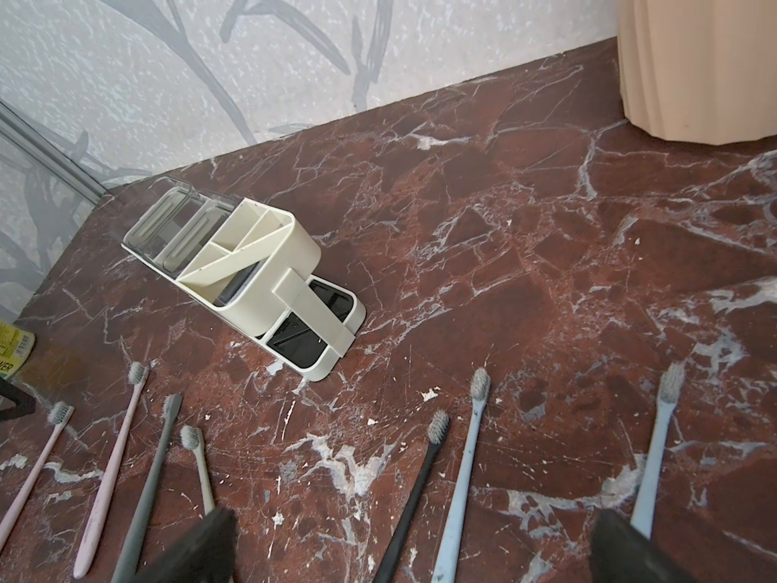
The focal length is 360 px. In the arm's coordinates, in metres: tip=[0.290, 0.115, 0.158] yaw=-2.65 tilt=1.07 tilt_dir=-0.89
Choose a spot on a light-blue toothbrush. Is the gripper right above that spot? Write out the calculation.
Light-blue toothbrush: pixel (454, 510)
Spot straight below the gripper: (496, 549)
Error right in the picture ≈ -0.023 m
Error up in the picture ≈ 0.020 m
Picture right, in the arm's axes = (cos(yaw), sin(yaw)) = (cos(-2.65), sin(-2.65)) = (-0.882, -0.472)
Picture up, in the arm's axes = (-sin(yaw), cos(yaw)) = (0.472, -0.882)
Move = error right * picture right + error up * picture up = -0.023 * (-0.882, -0.472) + 0.020 * (0.472, -0.882) = (0.030, -0.007) m
Target = tip + move = (0.290, 0.115) + (0.030, -0.007) = (0.320, 0.108) m
Distance to move = sqrt(0.030^2 + (-0.007)^2) = 0.031 m
Lined up (within 0.02 m)? 0.031 >= 0.02, so no
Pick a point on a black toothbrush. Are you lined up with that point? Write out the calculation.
Black toothbrush: pixel (408, 510)
Spot straight below the gripper: (496, 549)
Error right in the picture ≈ -0.054 m
Error up in the picture ≈ 0.021 m
Picture right, in the arm's axes = (cos(yaw), sin(yaw)) = (cos(-2.65), sin(-2.65)) = (-0.882, -0.472)
Picture up, in the arm's axes = (-sin(yaw), cos(yaw)) = (0.472, -0.882)
Move = error right * picture right + error up * picture up = -0.054 * (-0.882, -0.472) + 0.021 * (0.472, -0.882) = (0.058, 0.007) m
Target = tip + move = (0.290, 0.115) + (0.058, 0.007) = (0.348, 0.122) m
Distance to move = sqrt(0.058^2 + 0.007^2) = 0.058 m
Lined up (within 0.02 m)? 0.058 >= 0.02, so no
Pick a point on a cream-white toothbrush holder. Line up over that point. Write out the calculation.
Cream-white toothbrush holder: pixel (264, 257)
Spot straight below the gripper: (496, 549)
Error right in the picture ≈ -0.124 m
Error up in the picture ≈ 0.162 m
Picture right, in the arm's axes = (cos(yaw), sin(yaw)) = (cos(-2.65), sin(-2.65)) = (-0.882, -0.472)
Picture up, in the arm's axes = (-sin(yaw), cos(yaw)) = (0.472, -0.882)
Move = error right * picture right + error up * picture up = -0.124 * (-0.882, -0.472) + 0.162 * (0.472, -0.882) = (0.186, -0.084) m
Target = tip + move = (0.290, 0.115) + (0.186, -0.084) = (0.476, 0.031) m
Distance to move = sqrt(0.186^2 + (-0.084)^2) = 0.204 m
Lined up before the move (within 0.02 m)? 0.204 >= 0.02, so no
